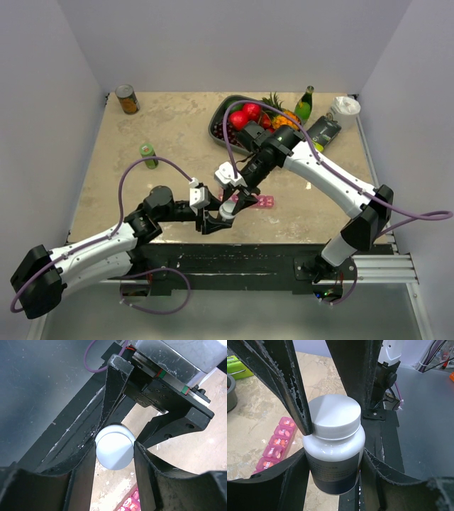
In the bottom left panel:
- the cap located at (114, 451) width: 1.5 inches.
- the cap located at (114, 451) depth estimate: 5.4 inches.
